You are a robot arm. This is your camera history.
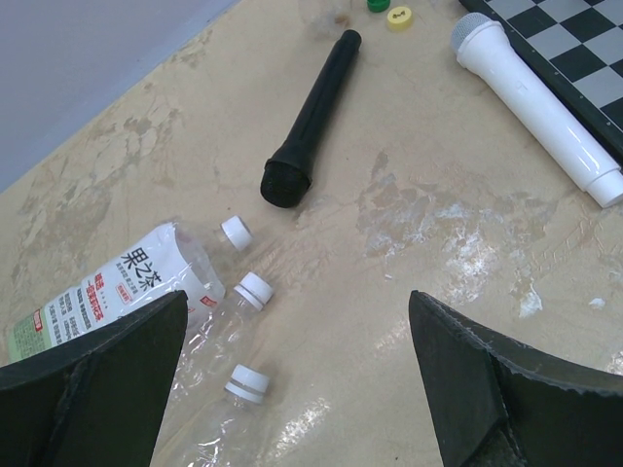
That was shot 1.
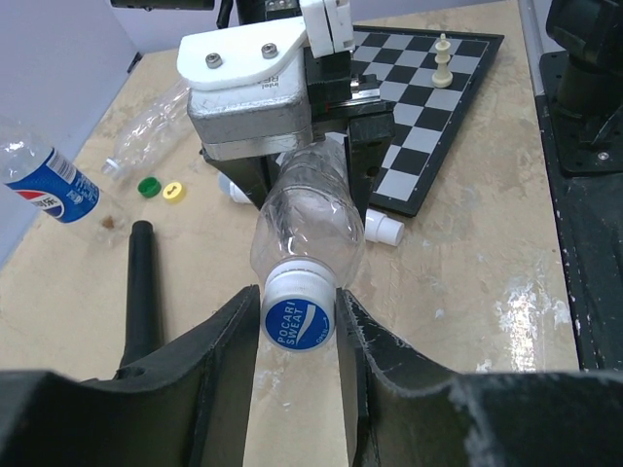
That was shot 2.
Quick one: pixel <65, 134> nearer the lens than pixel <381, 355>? no
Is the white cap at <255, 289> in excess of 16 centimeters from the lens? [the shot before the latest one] yes
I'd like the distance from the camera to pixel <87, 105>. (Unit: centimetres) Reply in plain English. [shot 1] Looks like 55.0 centimeters.
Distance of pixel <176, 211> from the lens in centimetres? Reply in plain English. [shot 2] 50.8 centimeters or so.
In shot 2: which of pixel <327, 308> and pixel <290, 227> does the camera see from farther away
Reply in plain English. Pixel <290, 227>, I'd say.
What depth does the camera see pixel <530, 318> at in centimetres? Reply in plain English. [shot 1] It's 29.9 centimeters away.
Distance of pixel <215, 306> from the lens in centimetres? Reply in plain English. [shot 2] 41.4 centimeters from the camera.
